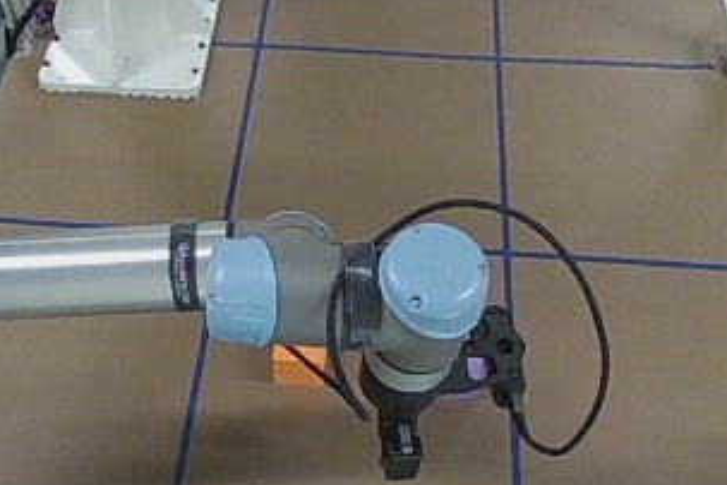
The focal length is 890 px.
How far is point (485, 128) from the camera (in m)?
1.369
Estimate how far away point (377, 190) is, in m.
1.301
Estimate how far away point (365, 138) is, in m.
1.357
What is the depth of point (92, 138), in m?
1.358
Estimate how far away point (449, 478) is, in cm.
104.7
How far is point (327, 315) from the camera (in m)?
0.604
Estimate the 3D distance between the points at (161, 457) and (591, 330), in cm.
57.2
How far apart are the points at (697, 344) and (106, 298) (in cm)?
78.2
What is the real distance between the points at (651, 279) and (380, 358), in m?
0.661
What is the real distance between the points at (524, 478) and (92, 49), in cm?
95.6
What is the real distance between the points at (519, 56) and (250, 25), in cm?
45.5
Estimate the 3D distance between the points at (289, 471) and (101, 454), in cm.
22.5
